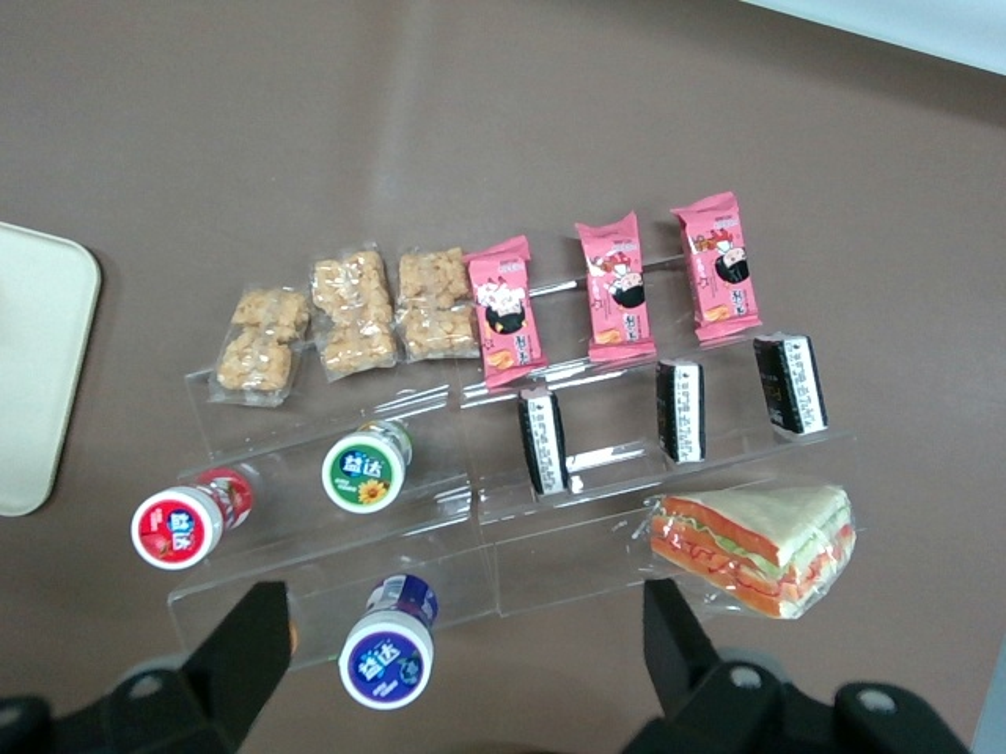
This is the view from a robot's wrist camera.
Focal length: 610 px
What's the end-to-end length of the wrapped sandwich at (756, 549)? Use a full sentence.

Taking its longest dimension, the wrapped sandwich at (756, 549) measures about 0.141 m.

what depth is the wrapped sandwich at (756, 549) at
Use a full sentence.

The wrapped sandwich at (756, 549) sits 0.377 m from the camera.

